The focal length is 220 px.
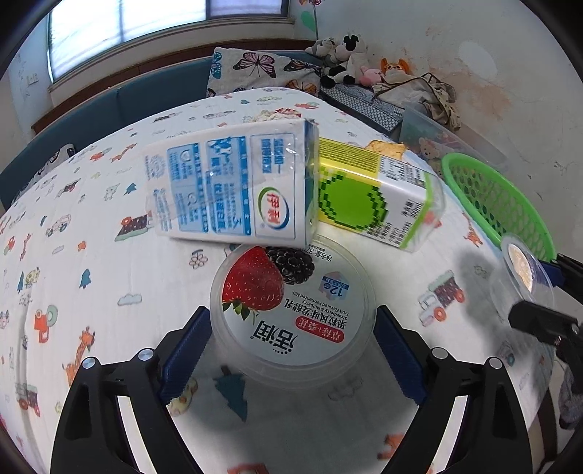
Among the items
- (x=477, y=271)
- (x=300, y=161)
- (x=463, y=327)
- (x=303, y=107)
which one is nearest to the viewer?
(x=300, y=161)

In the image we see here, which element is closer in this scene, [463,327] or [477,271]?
[463,327]

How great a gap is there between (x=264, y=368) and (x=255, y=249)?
0.213 feet

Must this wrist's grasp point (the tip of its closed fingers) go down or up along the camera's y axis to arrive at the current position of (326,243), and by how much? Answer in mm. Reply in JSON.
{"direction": "up", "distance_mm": 38}

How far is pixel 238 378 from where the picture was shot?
0.342ft

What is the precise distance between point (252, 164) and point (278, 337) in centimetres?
8.1

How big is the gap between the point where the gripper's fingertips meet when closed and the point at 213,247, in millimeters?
69

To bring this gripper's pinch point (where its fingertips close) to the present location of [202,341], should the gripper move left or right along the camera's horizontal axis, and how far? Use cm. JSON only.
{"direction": "left", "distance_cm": 4.3}

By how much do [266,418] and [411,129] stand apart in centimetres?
92.6

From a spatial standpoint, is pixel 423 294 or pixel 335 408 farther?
pixel 423 294

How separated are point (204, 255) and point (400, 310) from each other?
0.139 m

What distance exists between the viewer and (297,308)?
107 millimetres

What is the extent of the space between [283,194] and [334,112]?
0.305m

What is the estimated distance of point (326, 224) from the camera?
0.172 metres

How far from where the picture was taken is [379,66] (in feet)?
2.710

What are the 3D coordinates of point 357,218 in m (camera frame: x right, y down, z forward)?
(0.046, -0.020, 0.151)

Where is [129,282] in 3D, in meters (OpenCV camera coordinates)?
(-0.118, 0.025, 0.131)

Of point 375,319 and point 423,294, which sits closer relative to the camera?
point 375,319

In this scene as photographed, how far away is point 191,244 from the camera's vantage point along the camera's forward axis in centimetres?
15.4

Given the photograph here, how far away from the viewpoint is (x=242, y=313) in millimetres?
102

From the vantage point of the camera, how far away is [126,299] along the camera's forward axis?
124 mm

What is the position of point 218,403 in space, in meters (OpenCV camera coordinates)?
(-0.039, 0.083, 0.094)

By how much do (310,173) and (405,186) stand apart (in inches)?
2.44

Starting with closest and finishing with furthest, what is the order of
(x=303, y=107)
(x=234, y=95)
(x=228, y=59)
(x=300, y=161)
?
1. (x=300, y=161)
2. (x=303, y=107)
3. (x=234, y=95)
4. (x=228, y=59)

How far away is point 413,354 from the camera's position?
0.070 m

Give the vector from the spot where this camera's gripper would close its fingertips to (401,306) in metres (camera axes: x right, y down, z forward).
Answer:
(0.075, 0.004, 0.003)

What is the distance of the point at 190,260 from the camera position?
14.7 cm
